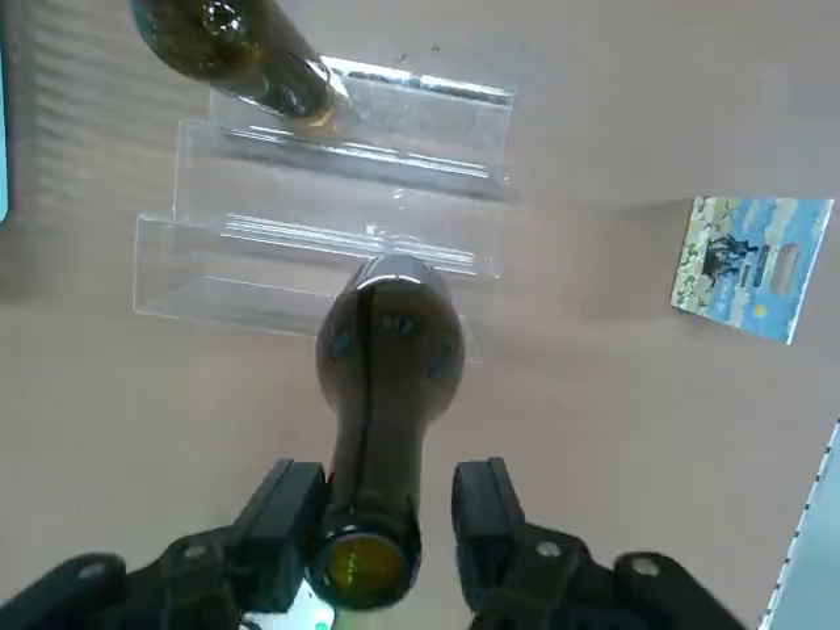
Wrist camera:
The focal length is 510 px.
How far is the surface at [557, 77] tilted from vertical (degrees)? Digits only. 90
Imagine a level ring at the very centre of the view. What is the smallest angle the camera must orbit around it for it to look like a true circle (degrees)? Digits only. 13
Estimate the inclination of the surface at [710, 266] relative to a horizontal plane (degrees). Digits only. 84
